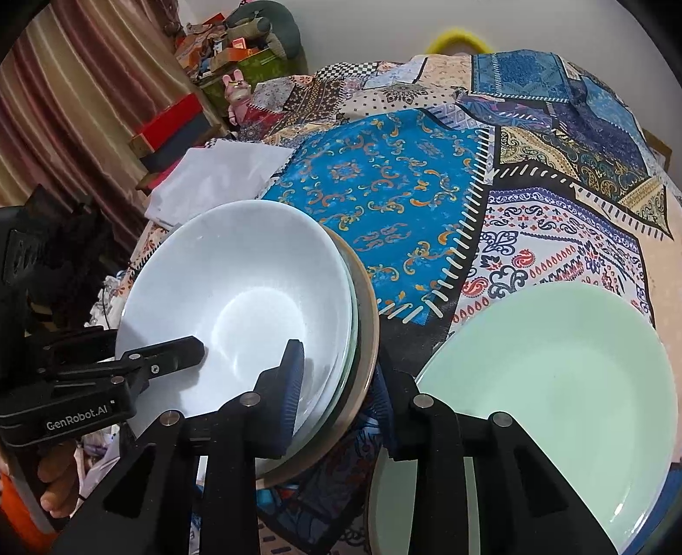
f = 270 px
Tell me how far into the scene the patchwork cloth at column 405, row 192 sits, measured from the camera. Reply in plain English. 22 centimeters.
